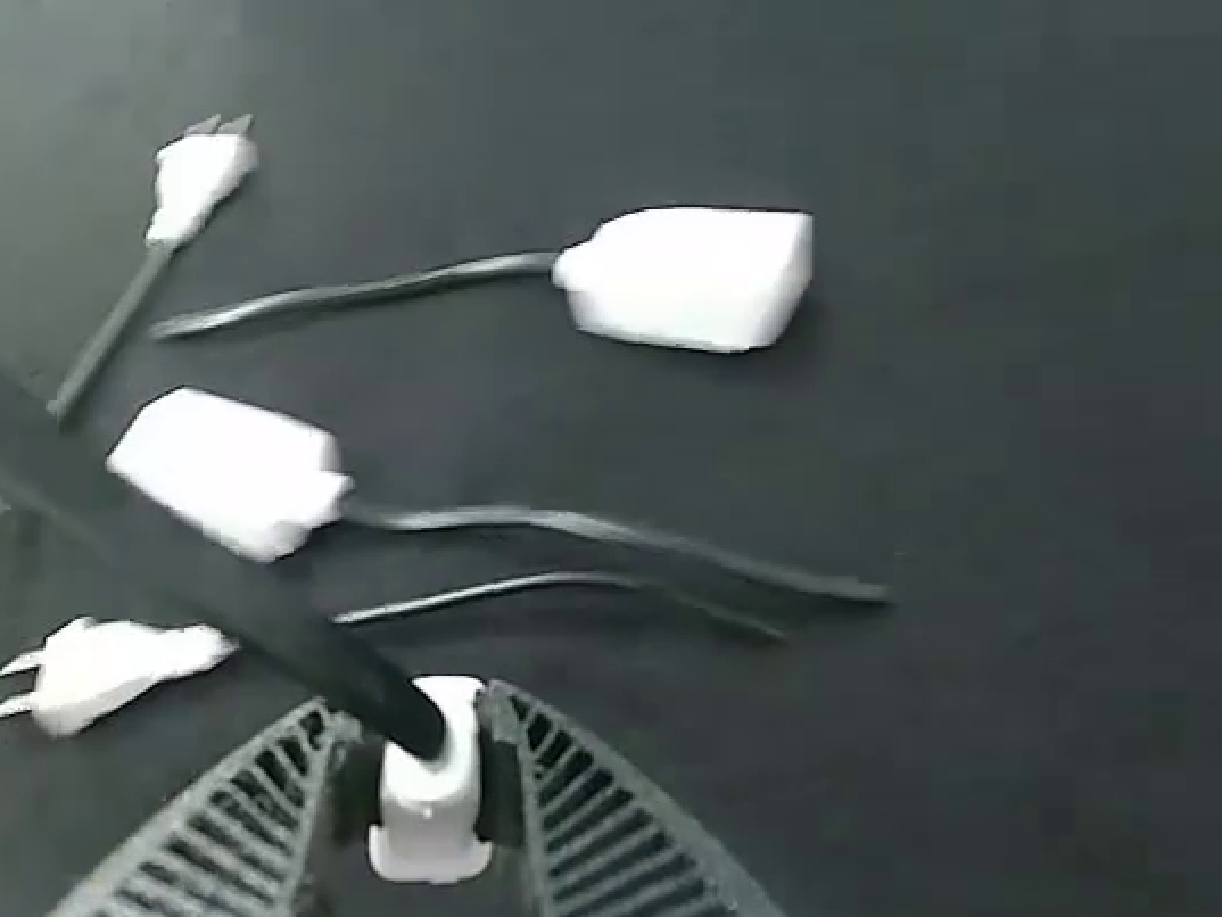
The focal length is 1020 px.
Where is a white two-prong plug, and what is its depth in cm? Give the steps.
Location: (428, 815)
Edge pixels: (378, 780), (481, 780)
Size in pixels = 481 − 378 = 103 px
Physical size ≈ 1.2 cm
Distance from the camera = focal length × physical size ÷ size in pixels = 1020 × 1.2 ÷ 103 = 11.9 cm
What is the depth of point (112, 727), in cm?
24.2
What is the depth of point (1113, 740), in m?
0.196
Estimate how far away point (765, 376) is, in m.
0.250
